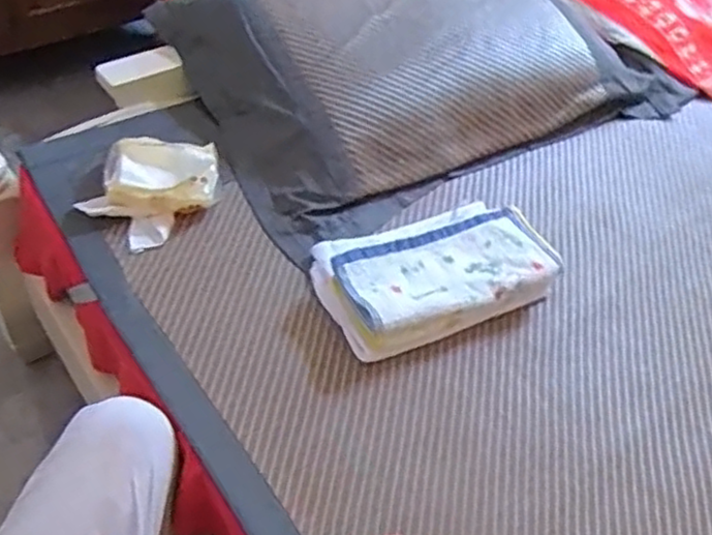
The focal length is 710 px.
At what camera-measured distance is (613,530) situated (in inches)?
26.68

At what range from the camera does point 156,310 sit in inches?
29.60

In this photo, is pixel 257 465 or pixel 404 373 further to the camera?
pixel 404 373

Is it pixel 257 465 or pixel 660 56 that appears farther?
pixel 660 56

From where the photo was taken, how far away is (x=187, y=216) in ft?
2.754

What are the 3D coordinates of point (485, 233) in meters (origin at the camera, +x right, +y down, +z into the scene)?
(0.149, -0.040, 0.843)

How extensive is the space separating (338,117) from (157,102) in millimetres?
263

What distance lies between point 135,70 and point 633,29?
81.4 centimetres

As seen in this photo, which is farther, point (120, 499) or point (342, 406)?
point (342, 406)

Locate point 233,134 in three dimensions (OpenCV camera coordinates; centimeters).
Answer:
(-16.1, -17.4, 92.4)

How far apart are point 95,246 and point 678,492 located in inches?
25.74

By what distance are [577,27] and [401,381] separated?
64.4 cm

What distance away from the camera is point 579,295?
2.862 feet

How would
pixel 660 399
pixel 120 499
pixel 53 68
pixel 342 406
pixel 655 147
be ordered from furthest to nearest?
1. pixel 53 68
2. pixel 655 147
3. pixel 660 399
4. pixel 342 406
5. pixel 120 499

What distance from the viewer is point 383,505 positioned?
2.163 feet

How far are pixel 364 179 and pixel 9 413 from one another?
70.6cm

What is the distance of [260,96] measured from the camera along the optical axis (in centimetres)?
91.7

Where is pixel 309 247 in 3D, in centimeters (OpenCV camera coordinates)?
(-5.6, -2.3, 85.1)

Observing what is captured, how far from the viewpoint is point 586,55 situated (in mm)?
1069

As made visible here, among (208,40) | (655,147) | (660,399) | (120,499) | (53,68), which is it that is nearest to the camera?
(120,499)

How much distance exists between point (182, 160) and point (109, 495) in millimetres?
396

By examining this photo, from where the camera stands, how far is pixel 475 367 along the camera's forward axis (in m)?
0.782

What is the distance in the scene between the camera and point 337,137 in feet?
2.893
